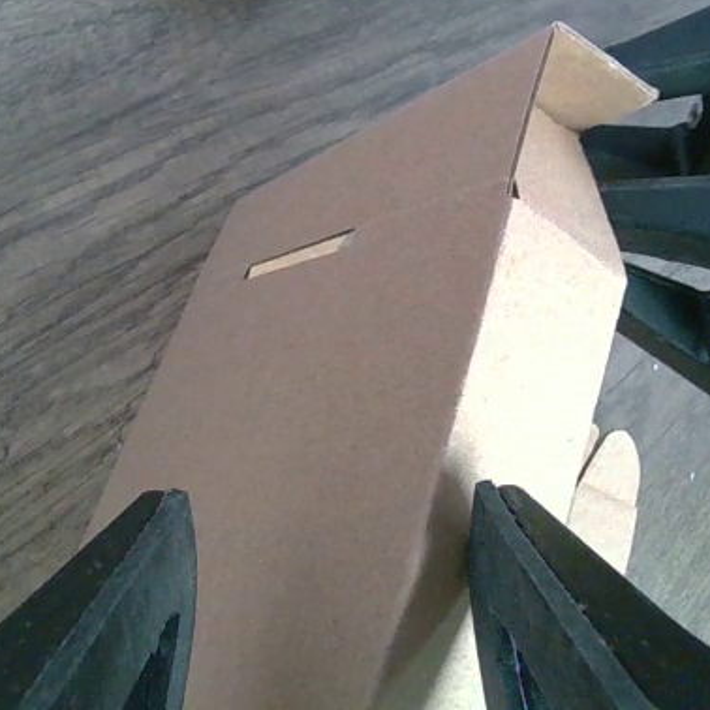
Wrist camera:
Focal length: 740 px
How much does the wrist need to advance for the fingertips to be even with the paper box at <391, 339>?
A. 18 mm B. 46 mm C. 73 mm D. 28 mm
D. 28 mm
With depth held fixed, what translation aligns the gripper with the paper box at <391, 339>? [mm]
right by 10 mm, then up by 12 mm
